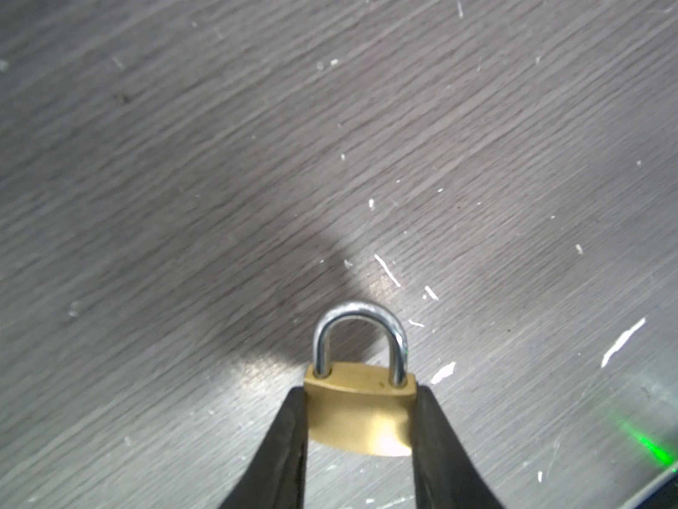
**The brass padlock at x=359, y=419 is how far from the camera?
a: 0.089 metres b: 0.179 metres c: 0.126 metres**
a

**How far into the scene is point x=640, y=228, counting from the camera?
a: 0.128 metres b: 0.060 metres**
a

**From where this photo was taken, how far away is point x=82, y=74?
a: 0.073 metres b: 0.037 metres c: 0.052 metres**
a

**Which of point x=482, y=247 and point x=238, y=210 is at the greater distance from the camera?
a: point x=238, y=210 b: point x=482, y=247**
b

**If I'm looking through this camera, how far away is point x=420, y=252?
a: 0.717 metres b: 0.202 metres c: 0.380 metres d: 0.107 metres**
d

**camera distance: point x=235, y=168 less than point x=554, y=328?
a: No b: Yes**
b

